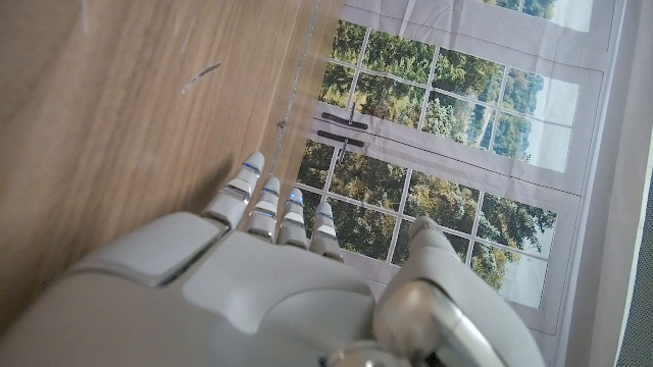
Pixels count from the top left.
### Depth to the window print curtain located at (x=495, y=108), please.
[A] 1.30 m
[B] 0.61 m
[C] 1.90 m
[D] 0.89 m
B

